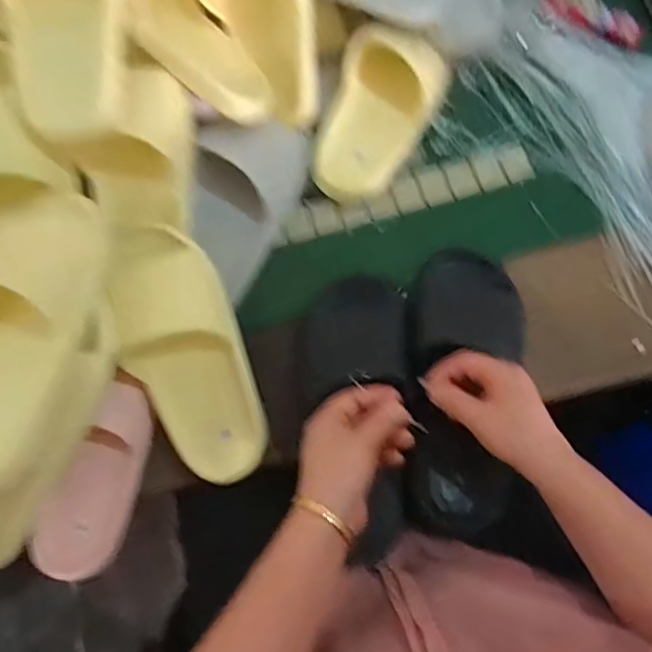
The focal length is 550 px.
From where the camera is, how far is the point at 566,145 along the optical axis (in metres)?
0.587

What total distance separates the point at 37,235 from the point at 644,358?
1.890 ft

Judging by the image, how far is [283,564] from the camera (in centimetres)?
37.2

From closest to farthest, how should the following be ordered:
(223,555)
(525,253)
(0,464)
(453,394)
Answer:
(0,464), (453,394), (223,555), (525,253)

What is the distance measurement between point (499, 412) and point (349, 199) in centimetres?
28.1

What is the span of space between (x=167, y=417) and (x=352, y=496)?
0.198m

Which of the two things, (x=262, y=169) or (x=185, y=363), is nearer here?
(x=185, y=363)

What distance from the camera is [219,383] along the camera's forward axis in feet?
1.649

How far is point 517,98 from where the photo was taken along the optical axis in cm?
60.3

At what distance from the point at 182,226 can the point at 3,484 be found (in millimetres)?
267

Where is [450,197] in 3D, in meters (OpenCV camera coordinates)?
(0.137, -0.141, 0.603)

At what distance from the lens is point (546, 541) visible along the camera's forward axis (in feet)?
1.503

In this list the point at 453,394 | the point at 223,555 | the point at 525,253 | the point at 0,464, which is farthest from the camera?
the point at 525,253

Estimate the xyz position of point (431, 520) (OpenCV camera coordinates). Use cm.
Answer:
(9.4, 17.2, 47.7)

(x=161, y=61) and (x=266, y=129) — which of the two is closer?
(x=161, y=61)

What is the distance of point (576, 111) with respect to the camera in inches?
23.30

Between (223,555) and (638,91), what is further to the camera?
(638,91)

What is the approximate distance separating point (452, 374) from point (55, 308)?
1.073 ft

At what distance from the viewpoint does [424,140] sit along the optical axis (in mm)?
593

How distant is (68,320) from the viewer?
446mm

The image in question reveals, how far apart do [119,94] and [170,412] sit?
0.907 ft

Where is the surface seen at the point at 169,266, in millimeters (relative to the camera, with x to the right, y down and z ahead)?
(-140, -54, 506)

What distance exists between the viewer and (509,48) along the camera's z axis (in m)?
0.610
